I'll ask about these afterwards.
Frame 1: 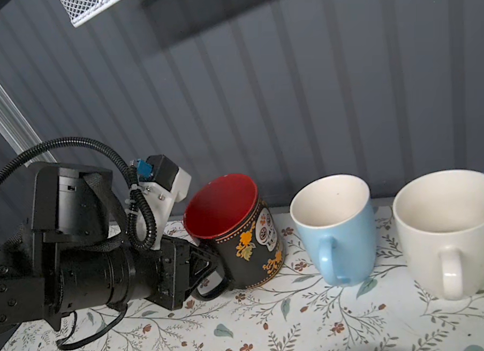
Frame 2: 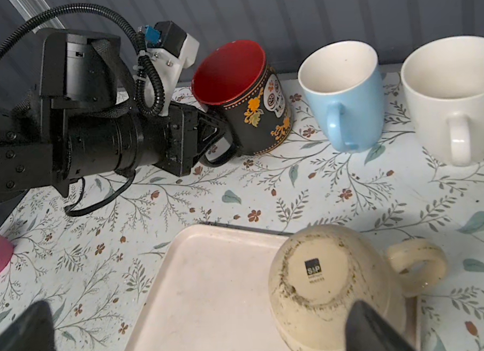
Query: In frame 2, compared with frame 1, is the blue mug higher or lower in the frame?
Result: higher
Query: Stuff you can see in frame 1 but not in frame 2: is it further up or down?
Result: up
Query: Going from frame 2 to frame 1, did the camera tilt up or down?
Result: up
